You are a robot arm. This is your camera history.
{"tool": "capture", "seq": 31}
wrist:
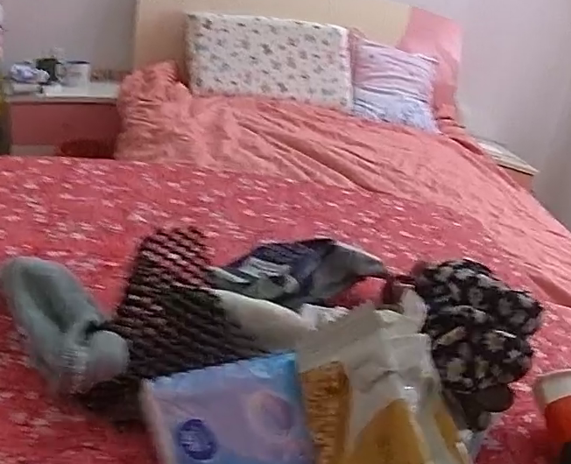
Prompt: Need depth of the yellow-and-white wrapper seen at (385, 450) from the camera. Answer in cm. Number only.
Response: 16.2

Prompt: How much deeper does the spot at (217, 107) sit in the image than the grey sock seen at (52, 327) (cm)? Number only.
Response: 156.9

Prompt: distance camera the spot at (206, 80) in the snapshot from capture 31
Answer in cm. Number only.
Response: 192.1

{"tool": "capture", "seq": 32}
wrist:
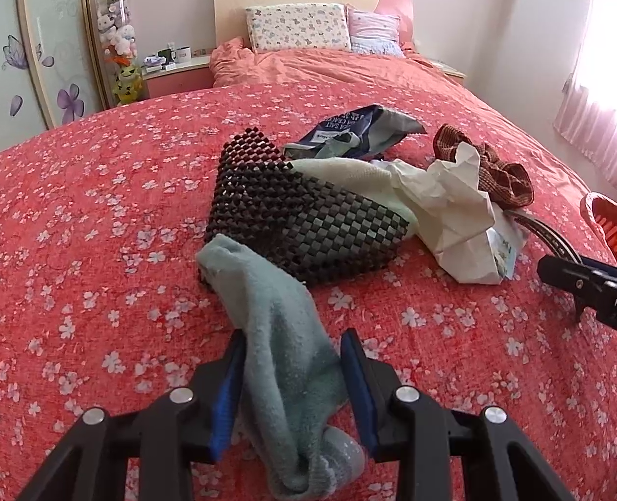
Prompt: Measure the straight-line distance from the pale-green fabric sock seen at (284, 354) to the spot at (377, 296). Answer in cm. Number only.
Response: 6.7

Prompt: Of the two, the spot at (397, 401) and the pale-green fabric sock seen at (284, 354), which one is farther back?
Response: pale-green fabric sock seen at (284, 354)

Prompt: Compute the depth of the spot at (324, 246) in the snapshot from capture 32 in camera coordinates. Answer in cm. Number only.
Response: 14.5

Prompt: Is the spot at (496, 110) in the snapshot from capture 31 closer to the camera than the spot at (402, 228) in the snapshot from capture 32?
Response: nope

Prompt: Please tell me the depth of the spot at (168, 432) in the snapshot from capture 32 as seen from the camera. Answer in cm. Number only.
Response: 5.5

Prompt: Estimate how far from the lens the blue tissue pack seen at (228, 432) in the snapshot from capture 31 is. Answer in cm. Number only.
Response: 17.9

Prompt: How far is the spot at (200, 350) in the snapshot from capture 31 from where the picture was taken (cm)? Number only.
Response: 22.5

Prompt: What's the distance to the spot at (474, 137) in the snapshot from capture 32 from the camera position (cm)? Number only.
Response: 30.8

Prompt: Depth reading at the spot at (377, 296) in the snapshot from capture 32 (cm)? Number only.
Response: 14.9

